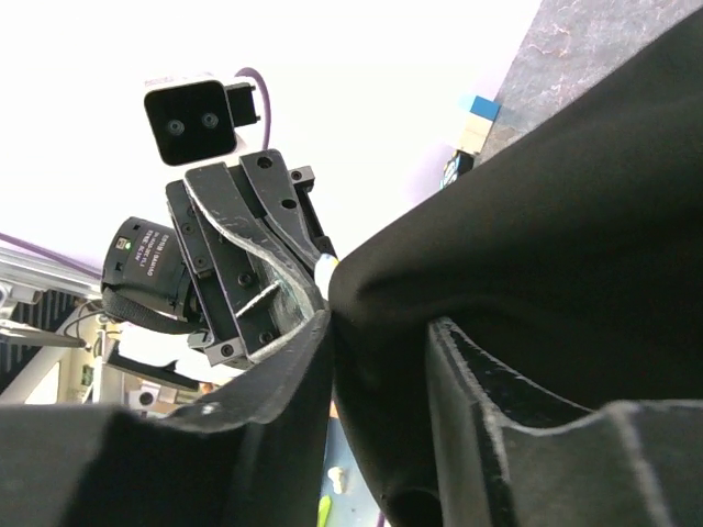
Please estimate how far the point at 37,256 lies from the point at 387,194. Measure in cm. Just the number.
55.0
Please estimate how far the point at 361,342 lies from the point at 388,368. Measure in cm. Just the number.
1.3
Please estimate how far the point at 30,181 lies from the point at 434,374. Measure in cm. Just the number.
77.7
Need to know if the point at 85,133 is further from the camera than the point at 361,342. Write 1 for yes and 0 for no.
1
For this image, determine the depth of the point at 30,181. Measure in cm. Just the number.
70.0
